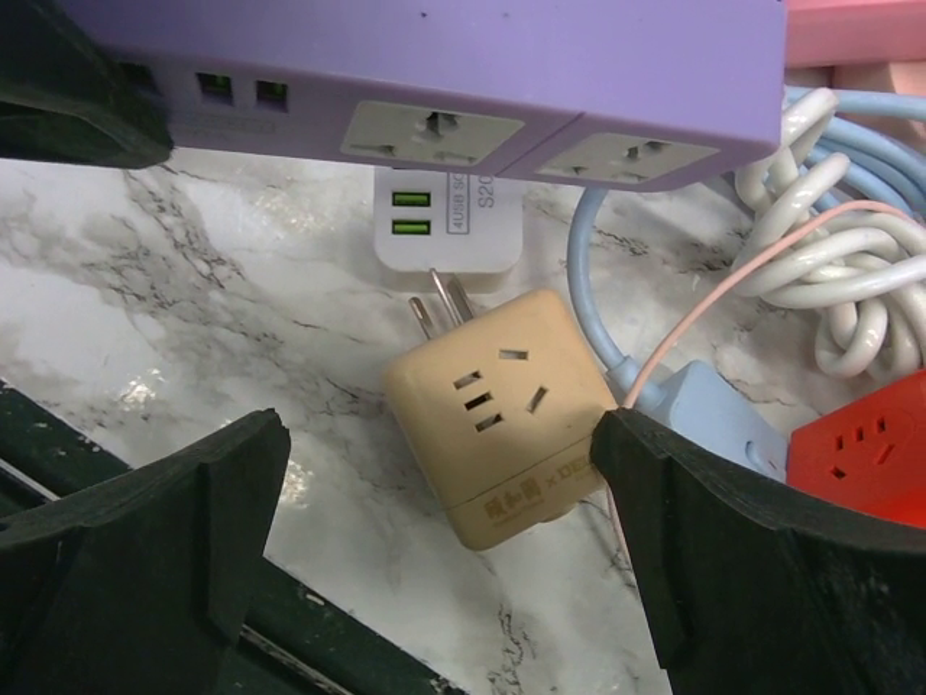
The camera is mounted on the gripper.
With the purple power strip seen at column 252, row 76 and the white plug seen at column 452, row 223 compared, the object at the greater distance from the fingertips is the purple power strip.
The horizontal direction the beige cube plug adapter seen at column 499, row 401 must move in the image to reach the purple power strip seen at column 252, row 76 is left.
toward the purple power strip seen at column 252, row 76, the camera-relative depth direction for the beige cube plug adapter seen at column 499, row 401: closer
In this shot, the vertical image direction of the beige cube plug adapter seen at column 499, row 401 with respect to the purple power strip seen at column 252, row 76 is down.
